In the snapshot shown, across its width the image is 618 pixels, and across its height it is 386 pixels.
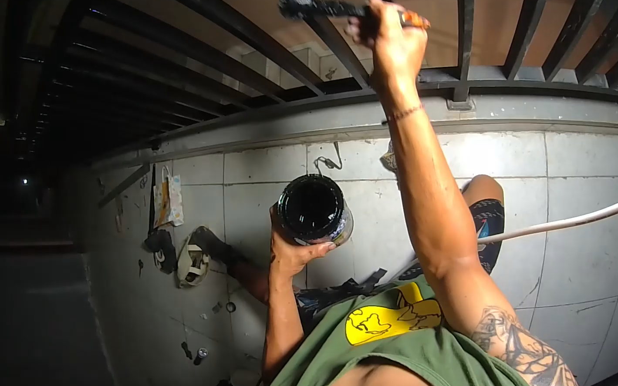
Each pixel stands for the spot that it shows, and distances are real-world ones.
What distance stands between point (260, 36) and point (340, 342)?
463mm

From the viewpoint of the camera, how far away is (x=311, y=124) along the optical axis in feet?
2.563

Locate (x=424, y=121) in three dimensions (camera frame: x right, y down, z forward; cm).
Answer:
(12.1, -7.4, 25.6)

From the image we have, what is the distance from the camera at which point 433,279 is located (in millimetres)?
299

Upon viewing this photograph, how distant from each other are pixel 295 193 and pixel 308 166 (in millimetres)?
529

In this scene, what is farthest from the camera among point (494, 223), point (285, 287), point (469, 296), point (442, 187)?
point (494, 223)

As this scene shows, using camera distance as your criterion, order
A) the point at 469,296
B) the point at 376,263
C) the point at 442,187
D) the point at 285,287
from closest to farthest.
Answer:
1. the point at 469,296
2. the point at 442,187
3. the point at 285,287
4. the point at 376,263

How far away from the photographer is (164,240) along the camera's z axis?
4.287ft

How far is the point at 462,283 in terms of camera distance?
0.790 feet

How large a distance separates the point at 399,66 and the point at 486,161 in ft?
1.936

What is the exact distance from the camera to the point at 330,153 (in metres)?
0.878

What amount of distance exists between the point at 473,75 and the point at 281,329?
596mm

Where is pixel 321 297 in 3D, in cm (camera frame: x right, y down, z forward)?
(3.3, 26.9, 65.5)

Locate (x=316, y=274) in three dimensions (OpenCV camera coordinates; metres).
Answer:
(0.026, 0.285, 0.914)

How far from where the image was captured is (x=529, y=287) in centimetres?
58.0

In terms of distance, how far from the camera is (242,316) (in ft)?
3.574

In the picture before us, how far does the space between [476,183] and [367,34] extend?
49.9cm

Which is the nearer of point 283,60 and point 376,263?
point 283,60

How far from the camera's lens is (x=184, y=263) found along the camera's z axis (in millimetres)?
1049

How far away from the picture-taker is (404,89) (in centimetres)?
25.1

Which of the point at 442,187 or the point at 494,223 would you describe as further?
the point at 494,223

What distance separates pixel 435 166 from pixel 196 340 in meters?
1.538

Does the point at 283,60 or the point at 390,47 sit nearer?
the point at 390,47
